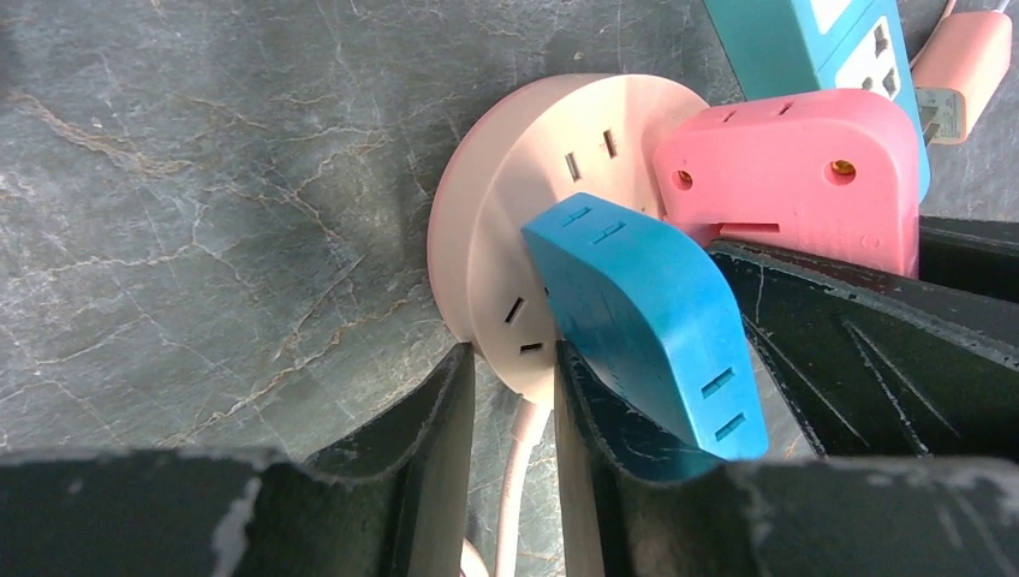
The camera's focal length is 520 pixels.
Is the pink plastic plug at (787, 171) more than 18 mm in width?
Yep.
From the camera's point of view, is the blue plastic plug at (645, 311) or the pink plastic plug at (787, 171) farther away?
The pink plastic plug.
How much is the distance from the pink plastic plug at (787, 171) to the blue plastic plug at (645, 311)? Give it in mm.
53 mm.
